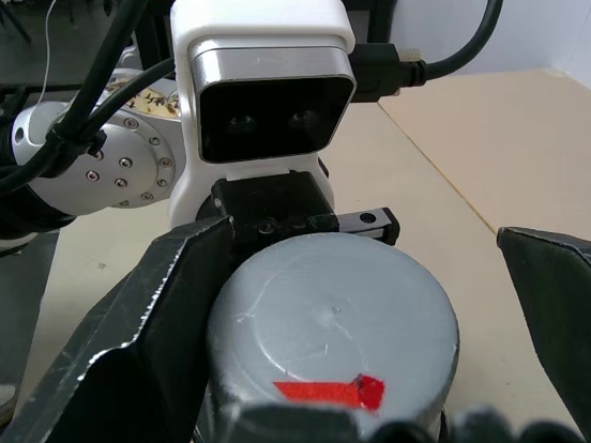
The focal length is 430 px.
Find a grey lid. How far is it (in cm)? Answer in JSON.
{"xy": [324, 307], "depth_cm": 8.1}
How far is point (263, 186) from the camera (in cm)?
14.0
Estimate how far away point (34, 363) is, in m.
0.272
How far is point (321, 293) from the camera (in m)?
0.084
